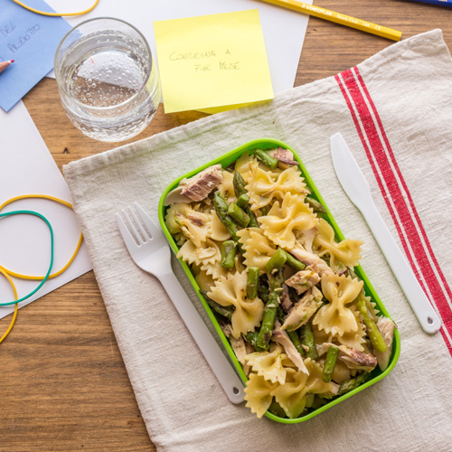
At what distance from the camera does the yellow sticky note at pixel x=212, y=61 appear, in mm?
507 millimeters
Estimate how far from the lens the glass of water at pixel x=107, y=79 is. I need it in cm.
49 centimeters
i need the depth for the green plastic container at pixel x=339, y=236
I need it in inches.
18 inches
